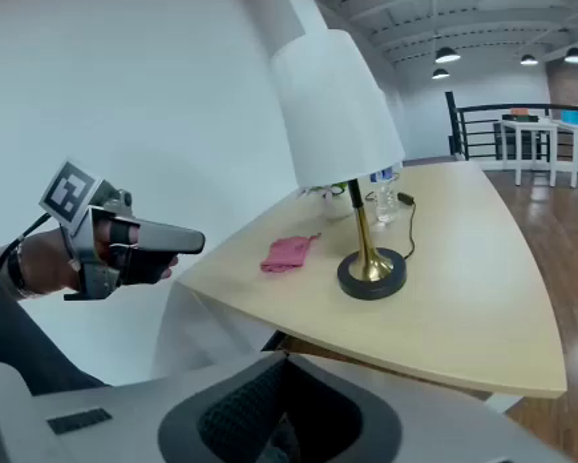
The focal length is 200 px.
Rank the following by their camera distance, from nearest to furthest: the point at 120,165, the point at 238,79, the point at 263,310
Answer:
the point at 263,310
the point at 120,165
the point at 238,79

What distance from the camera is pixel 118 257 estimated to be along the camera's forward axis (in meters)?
0.188

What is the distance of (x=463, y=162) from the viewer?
76.2cm

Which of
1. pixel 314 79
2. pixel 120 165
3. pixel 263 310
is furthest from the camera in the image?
pixel 120 165

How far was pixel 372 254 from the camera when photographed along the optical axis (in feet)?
1.125

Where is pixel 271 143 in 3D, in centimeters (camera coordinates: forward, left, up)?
(117.4, 10.3, 53.3)

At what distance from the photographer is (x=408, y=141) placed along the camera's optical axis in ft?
14.527

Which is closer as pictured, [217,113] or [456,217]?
[456,217]

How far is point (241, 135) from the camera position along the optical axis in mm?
1008

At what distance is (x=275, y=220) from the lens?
91.3 centimetres

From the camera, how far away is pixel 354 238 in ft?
1.717

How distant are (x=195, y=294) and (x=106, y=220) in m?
0.485

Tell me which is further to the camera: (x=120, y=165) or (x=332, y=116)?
(x=120, y=165)

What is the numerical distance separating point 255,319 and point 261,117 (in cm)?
112.3

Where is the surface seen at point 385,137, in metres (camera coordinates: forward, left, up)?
(0.218, -0.114, 0.113)

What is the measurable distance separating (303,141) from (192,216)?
0.704m

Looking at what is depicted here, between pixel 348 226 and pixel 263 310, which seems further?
pixel 348 226

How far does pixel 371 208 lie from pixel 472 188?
35.3 centimetres

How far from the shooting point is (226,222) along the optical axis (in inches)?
36.55

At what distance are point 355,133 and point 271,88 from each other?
129.5 cm

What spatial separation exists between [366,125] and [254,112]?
3.527ft

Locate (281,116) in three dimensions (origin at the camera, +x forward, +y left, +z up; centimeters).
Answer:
(124.9, 5.2, 75.7)

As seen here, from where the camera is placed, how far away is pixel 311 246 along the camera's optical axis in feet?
1.863
